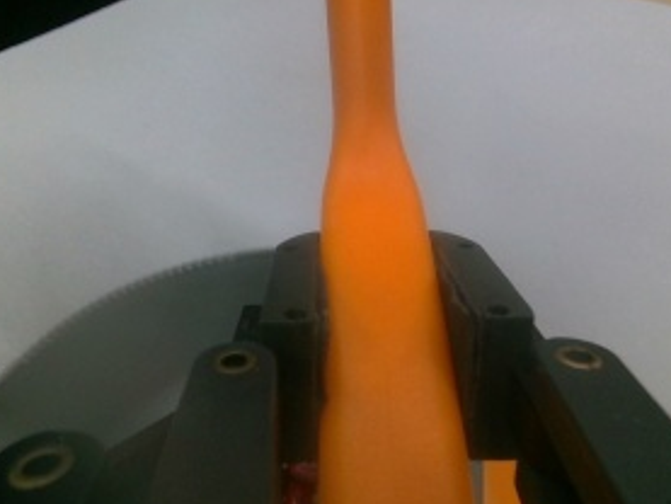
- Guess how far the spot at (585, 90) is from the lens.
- 0.271 m.
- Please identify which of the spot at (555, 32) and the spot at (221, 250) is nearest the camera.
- The spot at (221, 250).
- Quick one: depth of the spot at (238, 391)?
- 0.065 m.
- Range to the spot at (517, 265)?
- 0.200 m.
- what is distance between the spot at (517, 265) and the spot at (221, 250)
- 0.117 m.
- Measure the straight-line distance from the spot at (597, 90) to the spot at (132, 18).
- 0.314 m.
